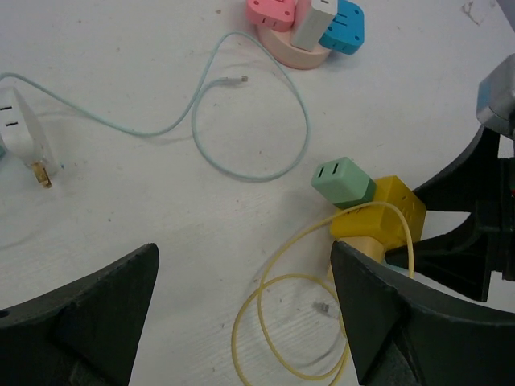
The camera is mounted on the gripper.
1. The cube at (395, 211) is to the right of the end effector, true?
Yes
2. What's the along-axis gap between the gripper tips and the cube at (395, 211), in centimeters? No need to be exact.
Approx. 9 centimeters
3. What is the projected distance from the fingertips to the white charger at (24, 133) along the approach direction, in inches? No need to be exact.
Approx. 4 inches
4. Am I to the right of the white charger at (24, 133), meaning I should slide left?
Yes
